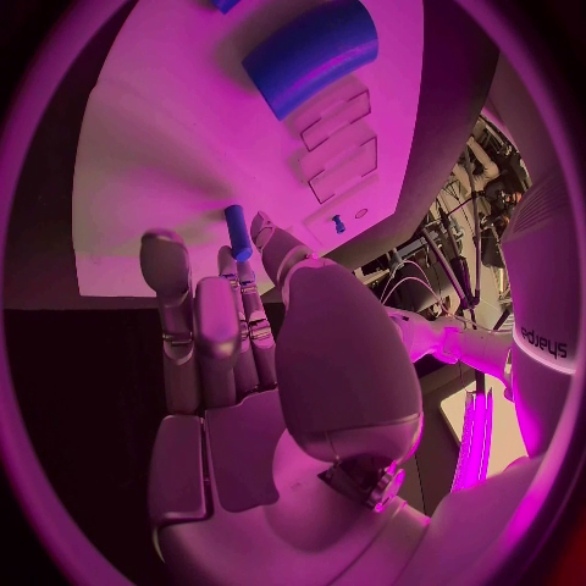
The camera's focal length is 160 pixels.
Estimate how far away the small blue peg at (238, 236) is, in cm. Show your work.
Real span ≈ 4.2 cm
Endpoints: (232, 205), (243, 261)
Span in the image = √((243 − 232)² + (261 − 205)²) = 57 px
Depth = focal length × real span ÷ span in the image = 160 × 4.2 ÷ 57 = 11.8 cm
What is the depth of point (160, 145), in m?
0.065
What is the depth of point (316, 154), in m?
0.109
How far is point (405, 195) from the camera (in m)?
0.248
